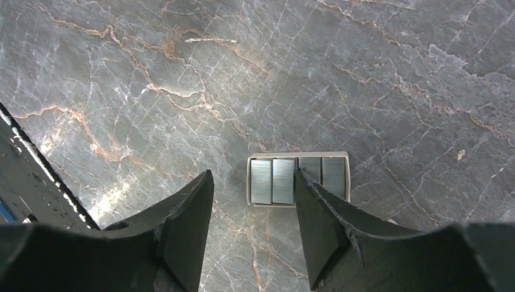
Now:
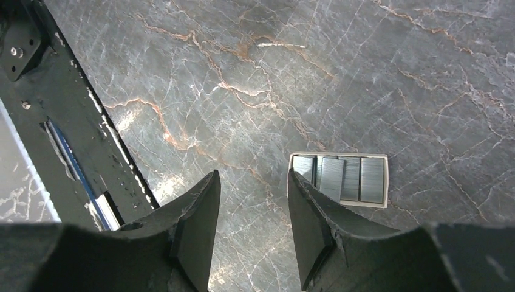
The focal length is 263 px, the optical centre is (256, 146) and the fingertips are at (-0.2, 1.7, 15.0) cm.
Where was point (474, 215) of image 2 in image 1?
[409, 202]
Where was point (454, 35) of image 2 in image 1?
[382, 26]
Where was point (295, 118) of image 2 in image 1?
[233, 119]
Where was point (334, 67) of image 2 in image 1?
[268, 63]
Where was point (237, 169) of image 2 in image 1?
[177, 177]
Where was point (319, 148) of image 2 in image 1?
[260, 149]
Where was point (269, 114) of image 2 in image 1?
[205, 116]
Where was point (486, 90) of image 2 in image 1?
[414, 81]
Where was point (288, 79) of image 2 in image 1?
[221, 78]
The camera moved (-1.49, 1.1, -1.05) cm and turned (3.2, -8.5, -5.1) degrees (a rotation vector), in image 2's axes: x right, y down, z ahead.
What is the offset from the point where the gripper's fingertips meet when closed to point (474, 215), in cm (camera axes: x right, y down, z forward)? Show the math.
Match in image 1: (409, 202)
Lens distortion: small
Corrected for the turn = (409, 202) rotated by (-3.2, 8.5, 5.1) degrees = (462, 241)
Parallax in y = 241 − 215 = 26 px
Pixels from centre = 241 − 146 = 95 px
Depth = (focal length × move down − pixels from centre × move ahead) ÷ parallax = (263 × 1.1 − 95 × (-1.05)) ÷ 26 = (289.3 − (-99.75)) ÷ 26 = 389.05 ÷ 26 = 15.0 cm
Right of the camera ≈ 12.6 cm
Down from the camera ≈ 3.9 cm
Offset = (right, down, depth) − fingertips = (12.6, 3.9, 15.0) − (-0.2, 1.7, 15.0) = (12.8, 2.2, 0.0) cm
Between the fingers? no
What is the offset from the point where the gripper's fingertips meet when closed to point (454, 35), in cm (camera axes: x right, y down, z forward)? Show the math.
Match in image 1: (382, 26)
Lens distortion: small, but the parallax is too slight for a reliable depth
Estimated depth ≈ 14.1 cm
Right of the camera ≈ 10.8 cm
Down from the camera ≈ -6.0 cm
Offset = (right, down, depth) − fingertips = (10.8, -6.0, 14.1) − (-0.2, 1.7, 15.0) = (11.0, -7.7, -0.9) cm
Between the fingers? no
